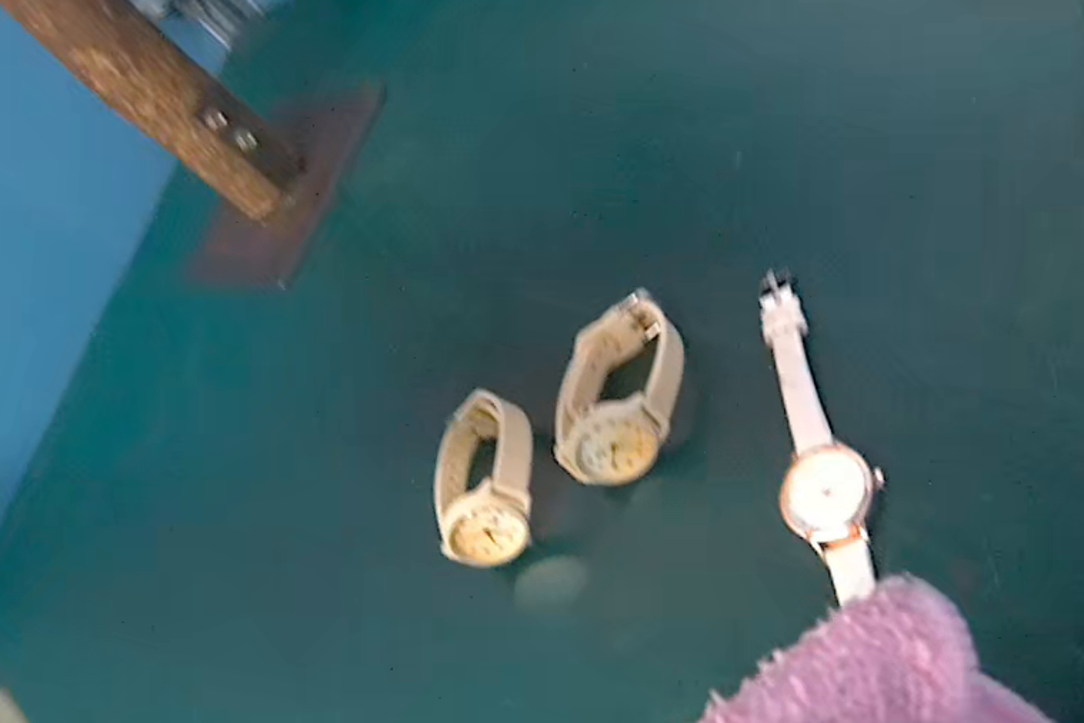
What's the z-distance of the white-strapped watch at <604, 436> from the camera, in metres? It's about 0.347 m away.
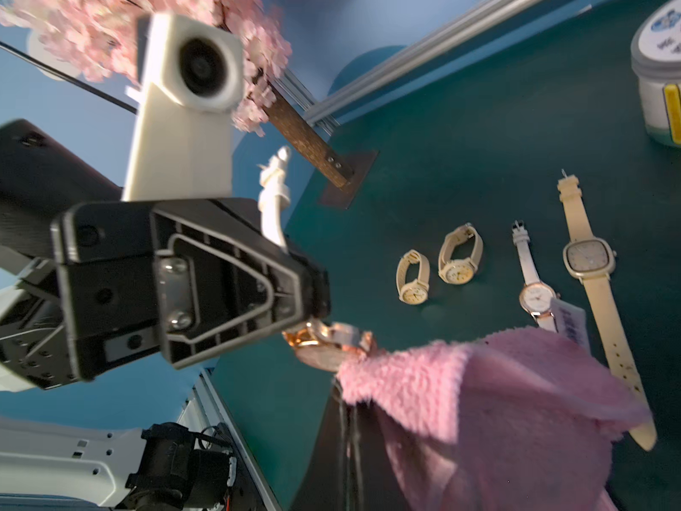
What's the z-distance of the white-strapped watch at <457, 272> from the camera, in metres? It's about 0.327 m away.
